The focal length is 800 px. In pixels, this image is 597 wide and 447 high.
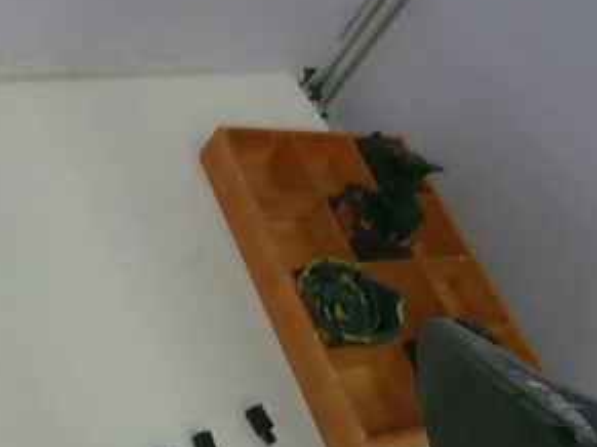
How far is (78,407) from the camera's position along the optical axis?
1.924 feet

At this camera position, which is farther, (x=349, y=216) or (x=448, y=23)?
(x=448, y=23)

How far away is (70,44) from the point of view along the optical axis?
0.772m

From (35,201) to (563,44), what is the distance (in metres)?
0.552

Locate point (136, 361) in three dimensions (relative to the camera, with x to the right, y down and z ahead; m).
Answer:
(-0.132, 0.112, 0.639)

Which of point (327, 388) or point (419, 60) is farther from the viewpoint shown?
point (419, 60)

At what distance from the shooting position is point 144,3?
78.3 centimetres

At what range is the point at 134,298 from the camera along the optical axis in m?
0.678

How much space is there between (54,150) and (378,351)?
354mm

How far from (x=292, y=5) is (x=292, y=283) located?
0.362 meters

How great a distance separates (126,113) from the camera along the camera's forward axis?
81.6 centimetres

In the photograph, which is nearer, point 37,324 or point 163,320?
point 37,324

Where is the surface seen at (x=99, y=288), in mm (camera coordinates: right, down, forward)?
(-169, 55, 664)

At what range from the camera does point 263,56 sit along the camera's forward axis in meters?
0.973

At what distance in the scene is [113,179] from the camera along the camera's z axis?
750mm

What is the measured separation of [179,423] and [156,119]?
1.122 feet

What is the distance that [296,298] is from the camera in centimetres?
71.6

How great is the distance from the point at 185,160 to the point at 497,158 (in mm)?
350

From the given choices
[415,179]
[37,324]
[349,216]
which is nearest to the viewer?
[37,324]

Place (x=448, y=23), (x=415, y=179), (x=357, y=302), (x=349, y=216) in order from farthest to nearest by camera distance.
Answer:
(x=448, y=23)
(x=415, y=179)
(x=349, y=216)
(x=357, y=302)

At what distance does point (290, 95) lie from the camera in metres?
0.992

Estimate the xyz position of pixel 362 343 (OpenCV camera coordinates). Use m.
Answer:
(0.053, 0.105, 0.713)

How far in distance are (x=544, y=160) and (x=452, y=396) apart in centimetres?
79.7
